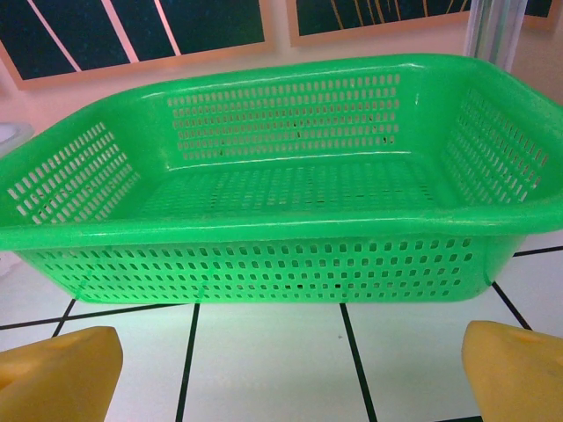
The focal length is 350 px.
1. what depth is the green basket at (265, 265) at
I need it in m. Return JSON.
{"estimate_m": 0.188}
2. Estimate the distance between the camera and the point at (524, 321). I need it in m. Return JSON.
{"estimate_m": 0.202}
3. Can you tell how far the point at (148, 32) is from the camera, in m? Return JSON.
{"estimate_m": 0.411}
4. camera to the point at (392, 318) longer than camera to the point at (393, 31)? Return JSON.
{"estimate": false}
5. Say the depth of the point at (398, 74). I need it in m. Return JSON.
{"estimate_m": 0.334}
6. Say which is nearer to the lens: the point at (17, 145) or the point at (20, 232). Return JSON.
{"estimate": "point at (20, 232)"}
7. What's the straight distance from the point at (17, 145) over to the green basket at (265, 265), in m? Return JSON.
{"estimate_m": 0.254}
